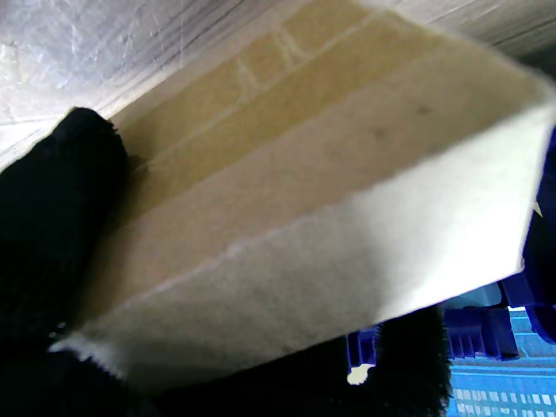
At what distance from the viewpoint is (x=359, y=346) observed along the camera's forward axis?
0.212m

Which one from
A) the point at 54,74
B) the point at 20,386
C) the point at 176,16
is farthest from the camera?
the point at 54,74

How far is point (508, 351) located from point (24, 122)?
1.210 ft

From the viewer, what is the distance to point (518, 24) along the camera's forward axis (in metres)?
0.134

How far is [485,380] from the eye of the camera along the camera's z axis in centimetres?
39.2

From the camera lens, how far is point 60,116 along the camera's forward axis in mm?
164

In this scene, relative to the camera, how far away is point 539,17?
132 millimetres

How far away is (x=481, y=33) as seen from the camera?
5.41 inches

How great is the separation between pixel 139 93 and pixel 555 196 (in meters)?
0.244

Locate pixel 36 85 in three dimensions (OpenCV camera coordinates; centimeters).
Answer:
(-11.7, -6.0, 14.2)

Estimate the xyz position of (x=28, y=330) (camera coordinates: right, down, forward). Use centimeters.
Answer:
(-4.6, 2.3, 5.3)

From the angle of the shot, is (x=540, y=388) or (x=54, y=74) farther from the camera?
(x=540, y=388)

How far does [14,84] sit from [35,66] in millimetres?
20

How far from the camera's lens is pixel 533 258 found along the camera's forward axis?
0.689 feet

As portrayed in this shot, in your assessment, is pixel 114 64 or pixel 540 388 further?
pixel 540 388

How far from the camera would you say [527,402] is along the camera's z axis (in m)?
0.365

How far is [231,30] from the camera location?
4.89 inches

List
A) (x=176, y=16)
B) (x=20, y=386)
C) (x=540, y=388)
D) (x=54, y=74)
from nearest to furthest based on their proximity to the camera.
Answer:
(x=20, y=386), (x=176, y=16), (x=54, y=74), (x=540, y=388)

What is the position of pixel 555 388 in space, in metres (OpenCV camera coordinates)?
(0.292, 0.190, 0.357)

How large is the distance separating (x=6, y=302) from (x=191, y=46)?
0.116m

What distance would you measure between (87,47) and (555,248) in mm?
273
